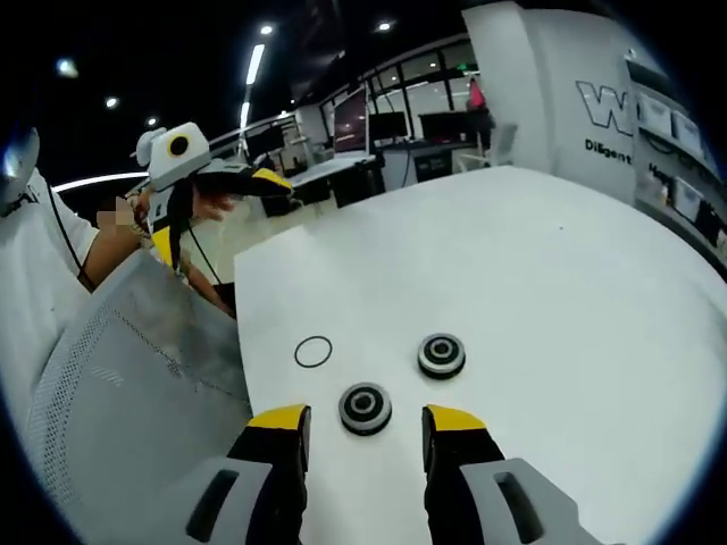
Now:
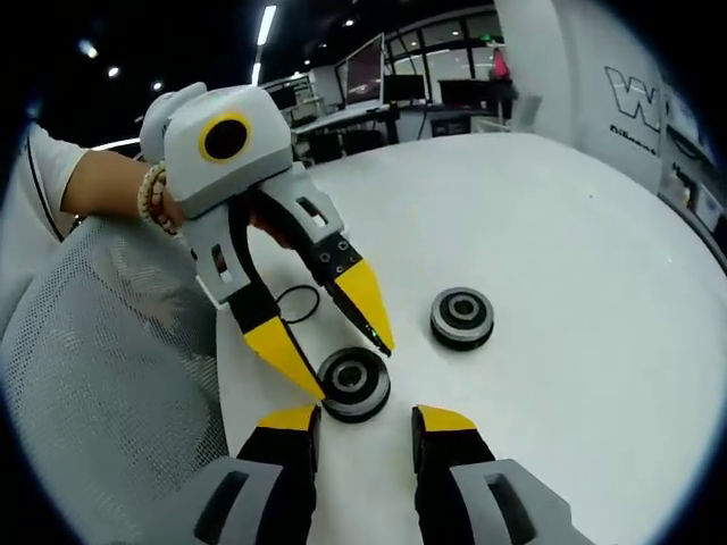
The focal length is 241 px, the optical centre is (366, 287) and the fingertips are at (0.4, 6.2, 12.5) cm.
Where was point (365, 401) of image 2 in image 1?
[374, 419]
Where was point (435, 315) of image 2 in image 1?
[421, 355]
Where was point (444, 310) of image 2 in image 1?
[427, 351]
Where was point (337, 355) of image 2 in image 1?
[353, 389]
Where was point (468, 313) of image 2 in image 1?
[445, 353]
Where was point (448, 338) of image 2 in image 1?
[431, 371]
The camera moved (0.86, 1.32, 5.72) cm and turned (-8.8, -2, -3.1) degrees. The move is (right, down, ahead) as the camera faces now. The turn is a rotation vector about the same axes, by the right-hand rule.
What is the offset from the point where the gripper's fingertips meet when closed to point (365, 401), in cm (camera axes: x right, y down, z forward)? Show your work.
Same point in image 1: (374, 419)
Lens distortion: too large to triangulate
Estimated depth ≈ 11.5 cm
Right of the camera ≈ -0.1 cm
Down from the camera ≈ 5.9 cm
Offset = (right, down, depth) - fingertips = (-0.1, 5.9, 11.5) - (0.4, 6.2, 12.5) = (-0.5, -0.3, -1.0) cm
Between the fingers? yes
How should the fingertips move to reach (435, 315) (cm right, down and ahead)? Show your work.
Same point in image 1: (421, 355)
Lens distortion: too large to triangulate
Estimated depth ≈ 14.7 cm
Right of the camera = (x - centre x) · depth / focal length = (435 - 366) · 14.7 / 241 = 4.2 cm
Down from the camera = (y - centre y) · depth / focal length = (315 - 287) · 14.7 / 241 = 1.7 cm
Offset = (right, down, depth) - fingertips = (4.2, 1.7, 14.7) - (0.4, 6.2, 12.5) = (3.8, -4.5, 2.2) cm
Between the fingers? no
